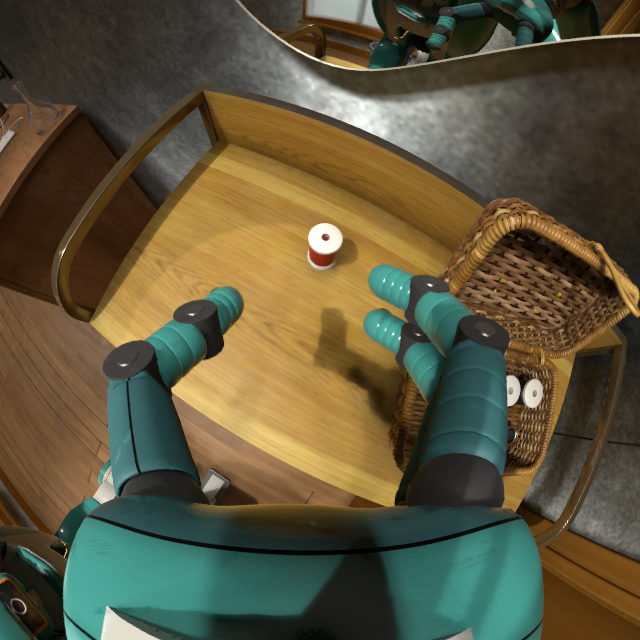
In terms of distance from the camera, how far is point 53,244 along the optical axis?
45.5cm

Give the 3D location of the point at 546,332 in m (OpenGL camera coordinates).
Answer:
(0.229, -0.013, -0.217)

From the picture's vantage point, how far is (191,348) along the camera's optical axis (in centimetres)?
9.2

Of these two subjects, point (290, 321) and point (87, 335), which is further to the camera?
point (87, 335)

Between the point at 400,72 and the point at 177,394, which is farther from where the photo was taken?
the point at 177,394

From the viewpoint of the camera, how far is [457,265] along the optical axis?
0.543ft

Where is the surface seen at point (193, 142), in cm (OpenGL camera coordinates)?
(-20.0, 28.1, -34.8)

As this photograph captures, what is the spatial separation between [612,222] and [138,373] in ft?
1.029

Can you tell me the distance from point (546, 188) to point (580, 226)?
0.050 metres

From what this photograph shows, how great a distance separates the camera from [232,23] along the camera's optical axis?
0.133 meters

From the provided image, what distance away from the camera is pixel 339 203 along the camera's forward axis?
0.275 metres

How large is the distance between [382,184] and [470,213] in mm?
87

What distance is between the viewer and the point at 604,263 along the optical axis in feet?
0.365

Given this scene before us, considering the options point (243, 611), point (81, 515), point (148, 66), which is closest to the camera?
point (243, 611)

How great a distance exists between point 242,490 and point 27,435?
4.446ft

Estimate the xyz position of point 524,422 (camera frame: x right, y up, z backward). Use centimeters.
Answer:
(22.5, -11.3, -23.5)

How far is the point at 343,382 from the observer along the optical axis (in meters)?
0.244

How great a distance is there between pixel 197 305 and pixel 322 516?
0.093 meters

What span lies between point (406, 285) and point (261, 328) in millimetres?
168

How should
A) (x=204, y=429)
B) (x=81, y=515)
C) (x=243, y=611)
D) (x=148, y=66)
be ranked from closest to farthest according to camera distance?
1. (x=243, y=611)
2. (x=148, y=66)
3. (x=81, y=515)
4. (x=204, y=429)

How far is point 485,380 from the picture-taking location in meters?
0.055

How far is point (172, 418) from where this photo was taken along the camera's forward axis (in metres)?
0.063

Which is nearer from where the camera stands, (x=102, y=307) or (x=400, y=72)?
(x=400, y=72)
